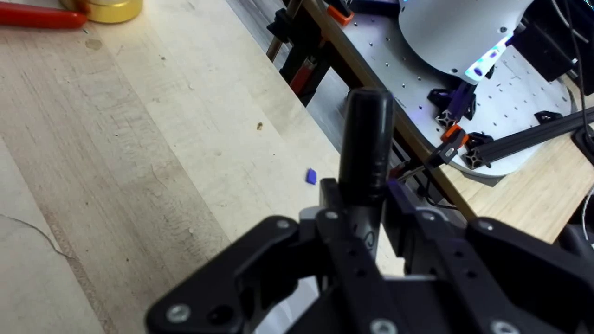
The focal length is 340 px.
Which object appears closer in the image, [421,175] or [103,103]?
[103,103]

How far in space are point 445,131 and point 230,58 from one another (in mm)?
315

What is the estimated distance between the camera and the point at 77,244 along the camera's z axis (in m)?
0.22

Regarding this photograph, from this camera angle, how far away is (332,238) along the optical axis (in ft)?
0.35

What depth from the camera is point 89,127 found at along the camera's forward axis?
25.4 cm

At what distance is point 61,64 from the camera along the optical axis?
0.27 meters

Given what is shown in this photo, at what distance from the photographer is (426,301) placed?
0.09m

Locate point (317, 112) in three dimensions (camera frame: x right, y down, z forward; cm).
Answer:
(8.5, -25.5, 156.6)

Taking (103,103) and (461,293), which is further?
(103,103)

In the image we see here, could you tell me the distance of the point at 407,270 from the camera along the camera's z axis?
13.5cm

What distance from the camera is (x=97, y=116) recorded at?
0.26 m

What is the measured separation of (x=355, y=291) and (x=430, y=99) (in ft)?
1.53

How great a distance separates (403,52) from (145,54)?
375mm

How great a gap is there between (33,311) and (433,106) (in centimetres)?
48.8

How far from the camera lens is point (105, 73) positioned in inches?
10.97

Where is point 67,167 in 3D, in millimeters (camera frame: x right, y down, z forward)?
(-161, 0, 237)

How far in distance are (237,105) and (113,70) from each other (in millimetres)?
104

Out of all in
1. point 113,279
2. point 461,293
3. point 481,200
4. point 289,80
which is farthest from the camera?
point 289,80

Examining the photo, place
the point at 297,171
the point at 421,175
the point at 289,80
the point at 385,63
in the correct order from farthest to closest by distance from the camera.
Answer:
the point at 289,80, the point at 421,175, the point at 385,63, the point at 297,171

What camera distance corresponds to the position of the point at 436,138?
0.47 m

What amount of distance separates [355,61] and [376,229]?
0.38 m

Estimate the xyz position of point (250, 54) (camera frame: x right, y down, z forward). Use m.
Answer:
(-0.049, -0.116, 0.345)

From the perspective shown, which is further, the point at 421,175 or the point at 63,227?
the point at 421,175
